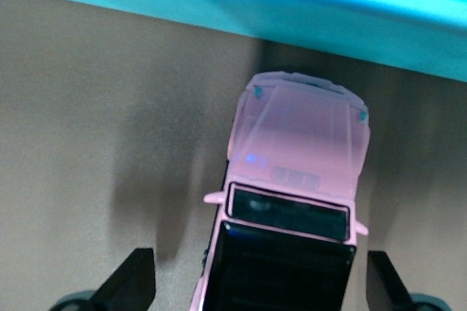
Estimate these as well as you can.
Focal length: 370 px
[request] Where along the depth axis is the pink jeep toy at pixel x=269, y=289, counting from the camera? Measure in m.
[reply] 0.114 m
[request] In which direction and by how much should the end effector translate sideways to align with the pink jeep toy at pixel x=269, y=289? Measure in m.
[reply] 0.005 m right
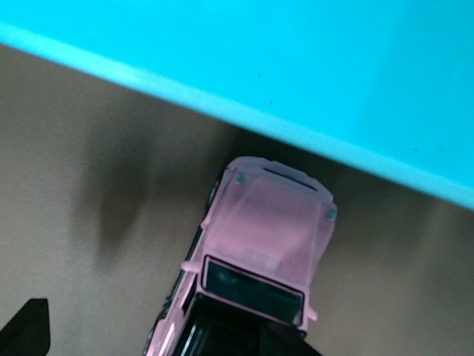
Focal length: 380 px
[request] Where along the depth axis is the turquoise bin at pixel x=345, y=48, counting from the camera? Measure in m.
[reply] 0.168 m
[request] In which direction and by how much should the end effector translate sideways to align with the turquoise bin at pixel x=345, y=48? Measure in m.
[reply] 0.082 m right
